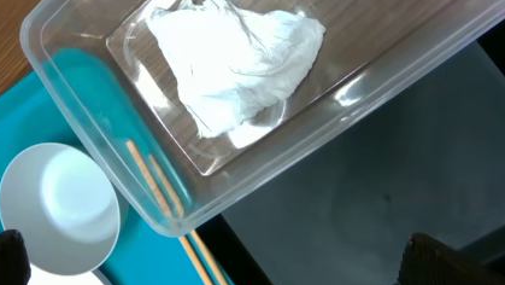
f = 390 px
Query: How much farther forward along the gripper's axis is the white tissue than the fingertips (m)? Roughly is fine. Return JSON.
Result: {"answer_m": 0.23}
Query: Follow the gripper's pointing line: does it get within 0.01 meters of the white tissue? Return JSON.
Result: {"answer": false}
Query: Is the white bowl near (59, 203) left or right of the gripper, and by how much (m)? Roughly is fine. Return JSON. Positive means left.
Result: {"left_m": 0.15}
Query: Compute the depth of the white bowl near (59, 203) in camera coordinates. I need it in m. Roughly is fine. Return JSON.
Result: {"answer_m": 0.39}
